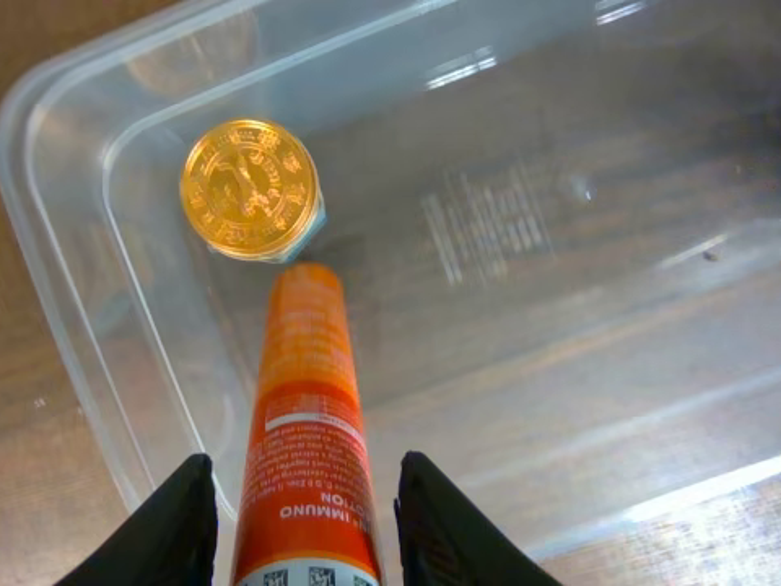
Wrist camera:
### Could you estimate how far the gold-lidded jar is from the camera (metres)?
0.149 m

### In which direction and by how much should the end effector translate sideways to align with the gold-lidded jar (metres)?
0.016 m to the left

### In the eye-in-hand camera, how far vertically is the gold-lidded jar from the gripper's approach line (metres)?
0.032 m up

